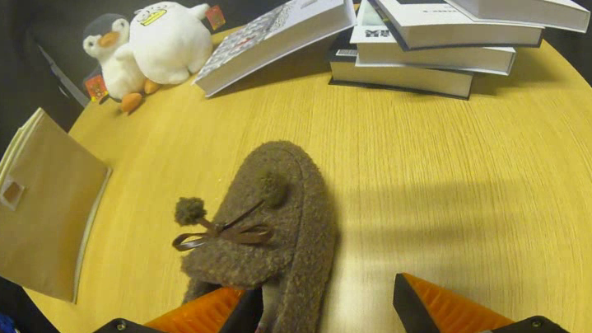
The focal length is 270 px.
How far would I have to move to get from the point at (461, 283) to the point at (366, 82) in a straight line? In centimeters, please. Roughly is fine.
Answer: 26cm
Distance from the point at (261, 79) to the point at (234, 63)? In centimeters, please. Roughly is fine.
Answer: 6cm
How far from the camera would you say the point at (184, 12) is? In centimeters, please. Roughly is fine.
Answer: 39cm
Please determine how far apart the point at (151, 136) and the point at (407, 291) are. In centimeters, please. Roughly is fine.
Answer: 42cm
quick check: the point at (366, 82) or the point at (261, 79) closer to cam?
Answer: the point at (366, 82)
